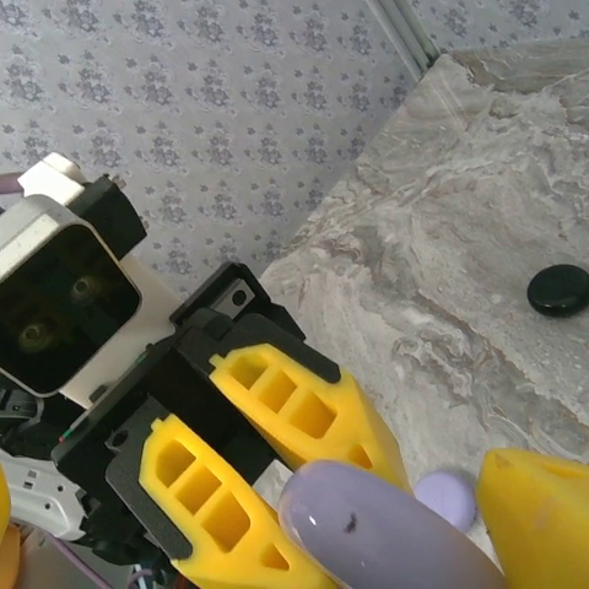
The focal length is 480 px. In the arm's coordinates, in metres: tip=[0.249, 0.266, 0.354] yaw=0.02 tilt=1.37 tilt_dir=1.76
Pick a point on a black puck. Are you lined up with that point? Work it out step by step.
Black puck: at (561, 291)
Spot straight below the gripper: (278, 496)
Error right in the image ≈ 0.094 m
Error up in the image ≈ 0.254 m
Image right, in the arm's axes = (cos(yaw), sin(yaw)) = (cos(0.02), sin(0.02)) = (1.000, 0.020)
Image up, in the arm's axes = (-sin(yaw), cos(yaw)) = (-0.020, 1.000)
Move = error right · image right + error up · image up = 0.094 · (1.000, 0.020) + 0.254 · (-0.020, 1.000) = (0.089, 0.256) m
Target = tip + move = (0.249, 0.266) + (0.089, 0.256) = (0.338, 0.522) m
Distance to move = √(0.089² + 0.256²) = 0.271 m
Lined up (within 0.02 m)? 0.271 ≥ 0.02, so no
